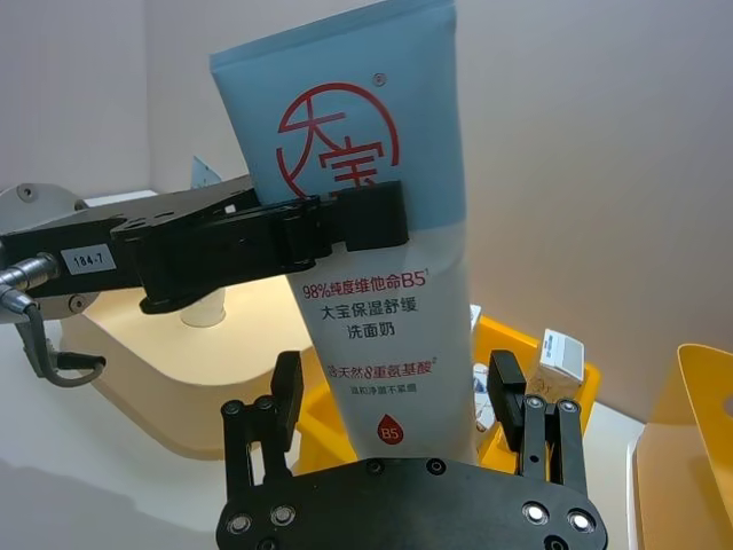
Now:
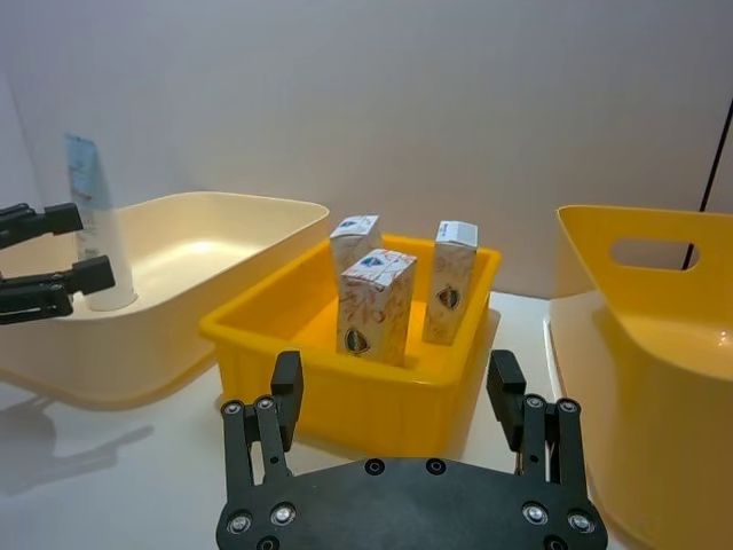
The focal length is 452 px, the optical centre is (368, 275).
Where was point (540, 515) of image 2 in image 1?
on the gripper
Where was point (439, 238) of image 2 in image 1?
[544, 360]
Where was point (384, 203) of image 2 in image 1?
[483, 274]
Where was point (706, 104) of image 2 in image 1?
out of view
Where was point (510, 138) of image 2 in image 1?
[641, 250]
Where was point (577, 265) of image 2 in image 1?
[700, 454]
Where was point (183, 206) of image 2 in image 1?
hidden
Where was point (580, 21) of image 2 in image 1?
out of view
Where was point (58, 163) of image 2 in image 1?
[174, 144]
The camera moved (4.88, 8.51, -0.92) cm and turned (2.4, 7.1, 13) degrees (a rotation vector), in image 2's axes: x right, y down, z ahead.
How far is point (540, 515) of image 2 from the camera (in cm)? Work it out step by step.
Match in image 1: it moves with the camera, so can't triangulate
Depth ≈ 10.8 cm
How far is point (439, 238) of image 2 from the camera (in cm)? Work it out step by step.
Match in image 1: (544, 360)
Lens distortion: small
With the camera's turn undone = (544, 360) rotated by (-2.4, -7.1, -13) degrees = (499, 341)
Disparity in y = 341 − 238 = 103 px
Pixels from centre = 341 − 275 = 66 px
Depth = (focal length × move down − pixels from centre × move ahead) ÷ disparity = (452 × 8.51 − 66 × (-0.92)) ÷ 103 = (3846.52 − (-60.72)) ÷ 103 = 3907.24 ÷ 103 = 37.9 cm
